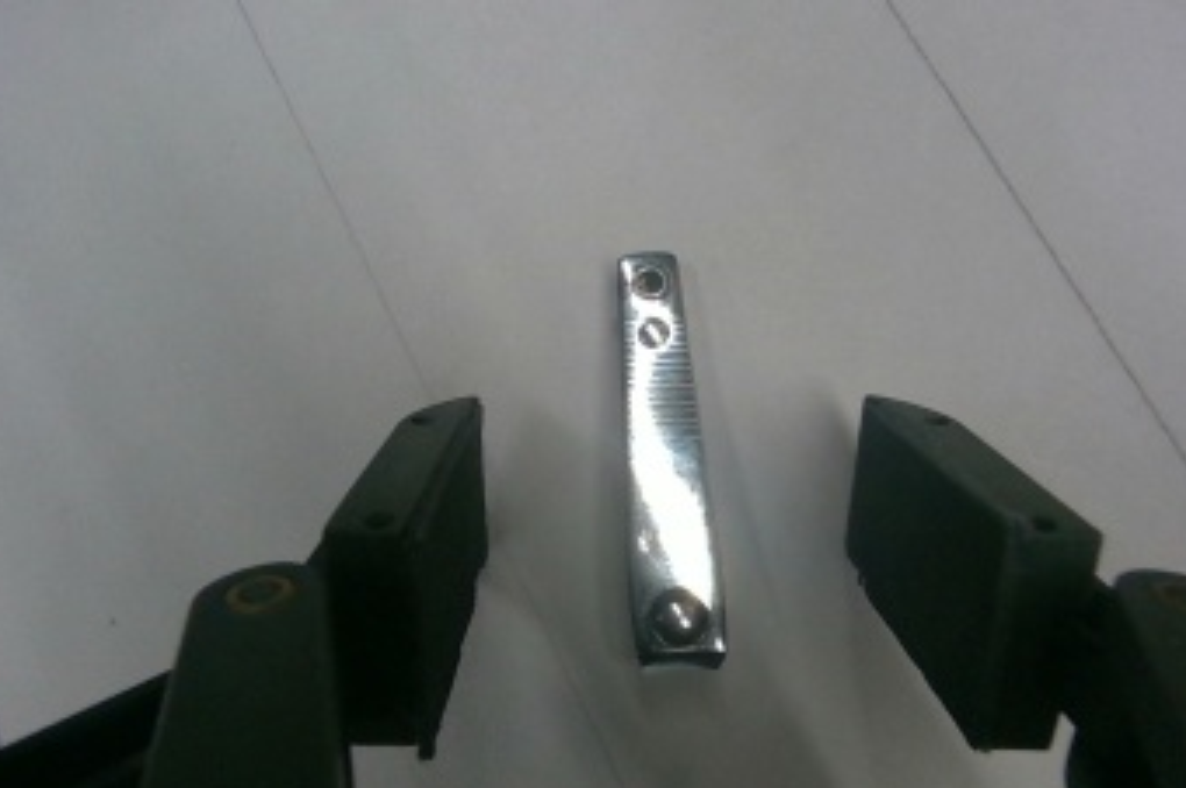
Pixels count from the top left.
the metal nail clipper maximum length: 0.057 m
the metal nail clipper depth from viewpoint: 0.102 m
